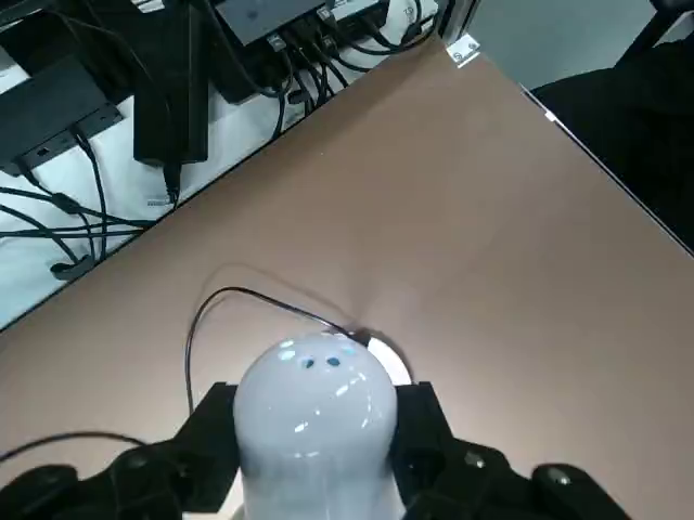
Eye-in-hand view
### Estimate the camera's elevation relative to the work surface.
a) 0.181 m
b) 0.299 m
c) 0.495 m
c)

